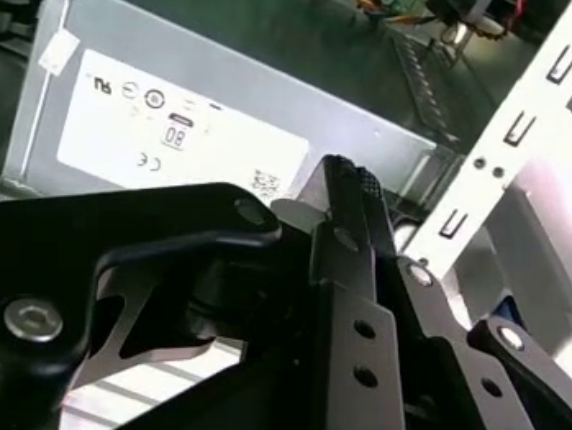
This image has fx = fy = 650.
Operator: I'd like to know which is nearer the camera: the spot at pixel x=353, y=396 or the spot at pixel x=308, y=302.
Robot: the spot at pixel x=353, y=396
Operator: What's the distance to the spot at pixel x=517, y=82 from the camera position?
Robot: 19 centimeters
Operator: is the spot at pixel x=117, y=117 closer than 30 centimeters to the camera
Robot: yep
